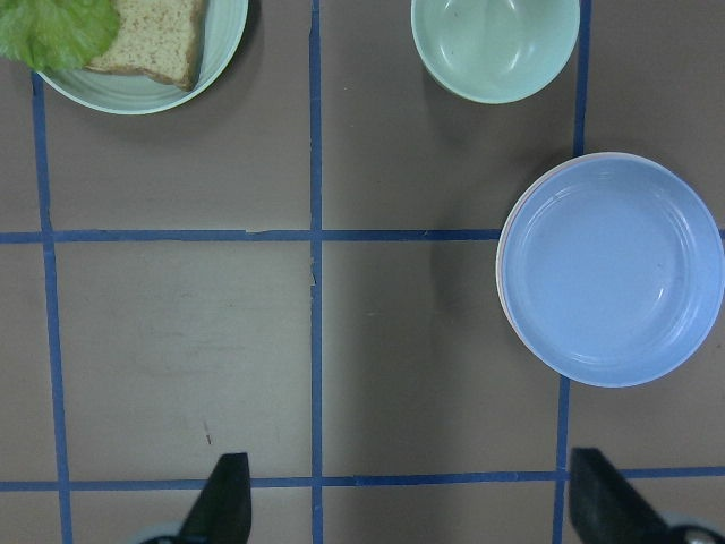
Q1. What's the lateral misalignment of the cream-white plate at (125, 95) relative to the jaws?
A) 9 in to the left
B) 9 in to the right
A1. A

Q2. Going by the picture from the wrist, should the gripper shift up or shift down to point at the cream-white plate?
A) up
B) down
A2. A

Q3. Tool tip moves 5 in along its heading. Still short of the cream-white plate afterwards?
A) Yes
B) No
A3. A

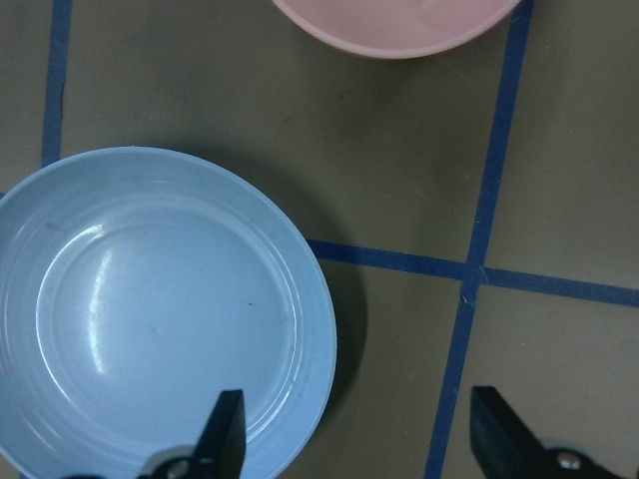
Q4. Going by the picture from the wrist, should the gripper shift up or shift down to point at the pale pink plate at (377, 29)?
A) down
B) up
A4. B

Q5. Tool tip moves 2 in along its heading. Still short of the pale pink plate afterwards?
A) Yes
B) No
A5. A

